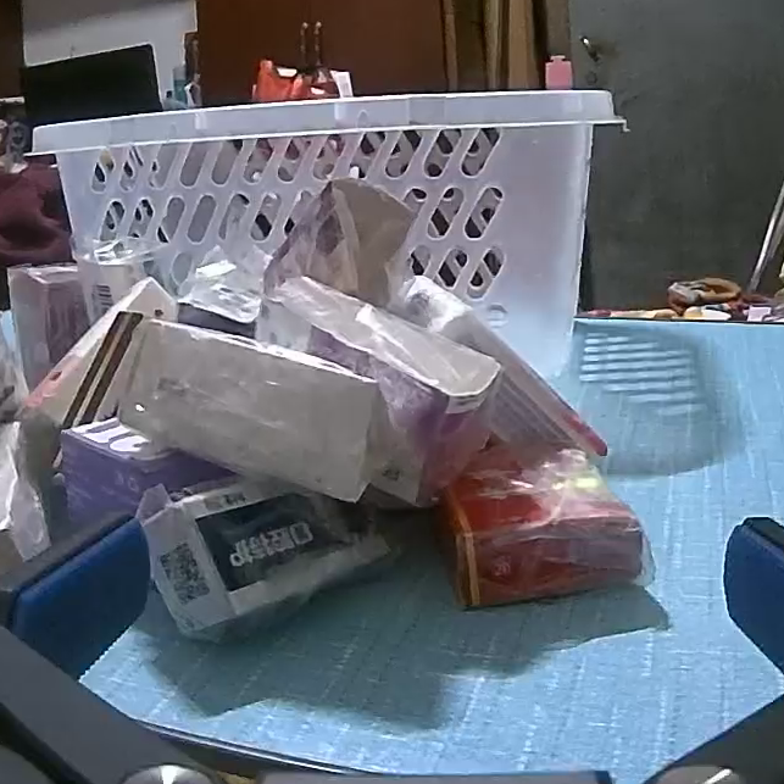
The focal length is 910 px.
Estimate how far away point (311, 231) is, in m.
0.278
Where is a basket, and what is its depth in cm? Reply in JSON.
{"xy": [523, 209], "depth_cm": 38.5}
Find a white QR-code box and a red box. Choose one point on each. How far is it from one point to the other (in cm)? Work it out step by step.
White QR-code box: pixel (257, 555), depth ~ 20.9 cm
Red box: pixel (538, 530), depth ~ 22.4 cm
Gap in the image plane ~ 6.8 cm
Depth gap = 22.4 - 20.9 = 1.5 cm
Distance = sqrt(gap in the image plane**2 + depth gap**2) = sqrt(6.8**2 + 1.5**2) = 7.0 cm
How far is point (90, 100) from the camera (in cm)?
310.8
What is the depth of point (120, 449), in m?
0.238
